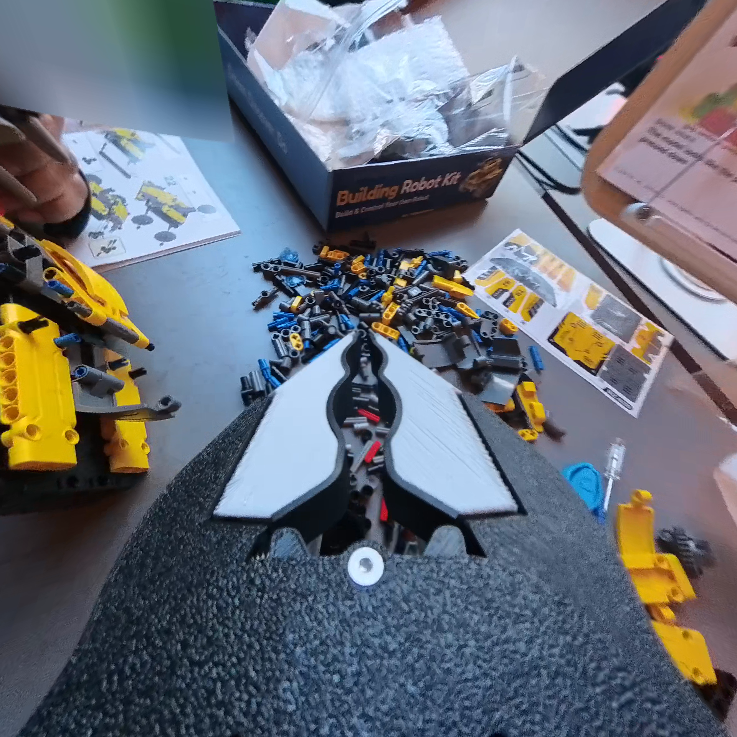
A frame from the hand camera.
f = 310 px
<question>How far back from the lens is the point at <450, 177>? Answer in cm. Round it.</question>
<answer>Around 31cm.</answer>
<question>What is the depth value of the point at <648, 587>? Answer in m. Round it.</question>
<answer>Around 0.18m.</answer>
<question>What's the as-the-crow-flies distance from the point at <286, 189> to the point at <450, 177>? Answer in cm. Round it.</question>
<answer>Around 17cm.</answer>
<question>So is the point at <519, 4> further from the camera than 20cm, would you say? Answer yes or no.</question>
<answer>Yes.</answer>
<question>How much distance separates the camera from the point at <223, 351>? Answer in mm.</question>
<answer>Around 222mm.</answer>
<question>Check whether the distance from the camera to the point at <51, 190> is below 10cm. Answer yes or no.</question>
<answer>No.</answer>
